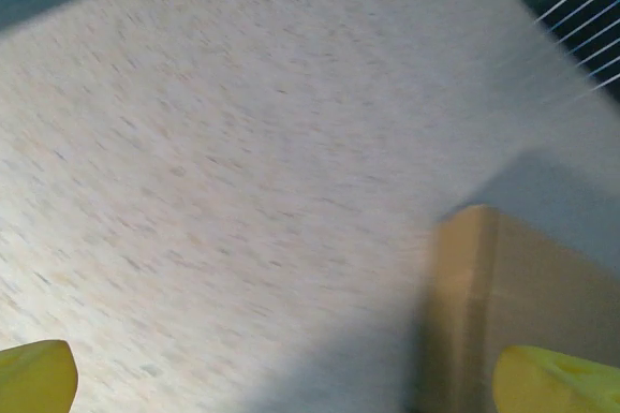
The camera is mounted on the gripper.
<question>Ignoring left-right and up-down, how far ahead of the fingers along the gripper's axis is the cardboard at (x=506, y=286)? I need it in inches. Return JSON.</question>
<answer>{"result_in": 6.1}</answer>
<question>sideways offset the cardboard vs gripper
I need it in inches. Return JSON. Use signs: + is right.</question>
<answer>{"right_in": 5.8}</answer>
